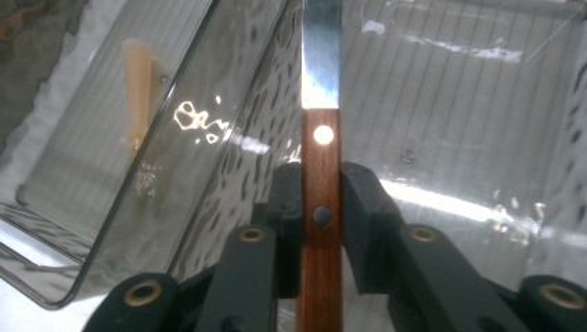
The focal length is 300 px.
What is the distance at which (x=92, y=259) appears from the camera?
12.3 centimetres

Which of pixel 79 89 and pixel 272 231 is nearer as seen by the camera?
pixel 272 231

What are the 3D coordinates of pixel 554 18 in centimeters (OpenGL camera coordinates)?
(16.3, 9.2, -18.7)

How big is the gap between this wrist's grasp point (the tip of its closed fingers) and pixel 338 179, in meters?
0.03

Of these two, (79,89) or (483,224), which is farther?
(79,89)

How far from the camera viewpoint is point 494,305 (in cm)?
4.8

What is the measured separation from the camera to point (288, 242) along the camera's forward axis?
2.83 inches

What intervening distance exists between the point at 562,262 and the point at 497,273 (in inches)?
1.16

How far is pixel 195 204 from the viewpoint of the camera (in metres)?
0.19

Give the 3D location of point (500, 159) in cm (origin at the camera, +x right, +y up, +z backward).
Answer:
(12.0, 0.4, -17.2)

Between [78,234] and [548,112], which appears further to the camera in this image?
[78,234]

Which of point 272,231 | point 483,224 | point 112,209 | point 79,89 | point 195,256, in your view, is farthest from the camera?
point 79,89

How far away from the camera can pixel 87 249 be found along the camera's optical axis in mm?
208

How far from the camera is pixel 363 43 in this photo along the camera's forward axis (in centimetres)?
20.6

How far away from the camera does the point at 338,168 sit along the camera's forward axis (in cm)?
8.7

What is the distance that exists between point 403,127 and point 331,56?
116 mm

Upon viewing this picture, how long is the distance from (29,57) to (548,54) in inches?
13.46

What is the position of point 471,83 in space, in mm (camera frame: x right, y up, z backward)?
(111, 51, -186)

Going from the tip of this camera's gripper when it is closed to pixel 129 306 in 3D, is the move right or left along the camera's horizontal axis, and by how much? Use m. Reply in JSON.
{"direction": "left", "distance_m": 0.038}

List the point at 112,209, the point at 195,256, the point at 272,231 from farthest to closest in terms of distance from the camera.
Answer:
the point at 195,256, the point at 112,209, the point at 272,231

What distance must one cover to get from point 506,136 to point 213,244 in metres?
0.19

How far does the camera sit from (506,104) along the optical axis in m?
0.18

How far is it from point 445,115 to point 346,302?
4.95 inches

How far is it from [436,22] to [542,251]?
5.94 inches

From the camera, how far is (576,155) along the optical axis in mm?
150

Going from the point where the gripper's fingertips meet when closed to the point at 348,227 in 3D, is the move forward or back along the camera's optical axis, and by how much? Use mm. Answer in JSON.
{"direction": "back", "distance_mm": 29}

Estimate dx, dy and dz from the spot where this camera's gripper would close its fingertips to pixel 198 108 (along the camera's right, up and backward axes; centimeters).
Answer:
(-5.8, 3.6, -4.3)
